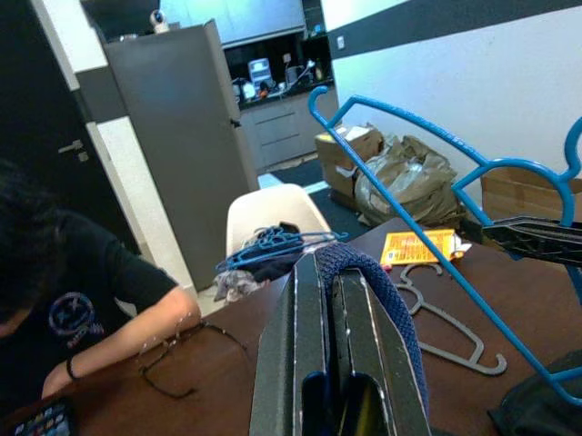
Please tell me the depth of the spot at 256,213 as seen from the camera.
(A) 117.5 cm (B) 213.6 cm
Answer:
(A) 117.5 cm
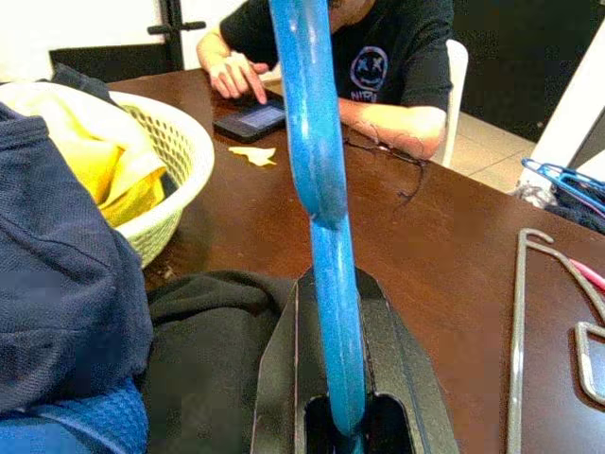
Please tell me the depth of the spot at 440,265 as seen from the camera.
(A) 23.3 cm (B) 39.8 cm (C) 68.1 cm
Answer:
(B) 39.8 cm
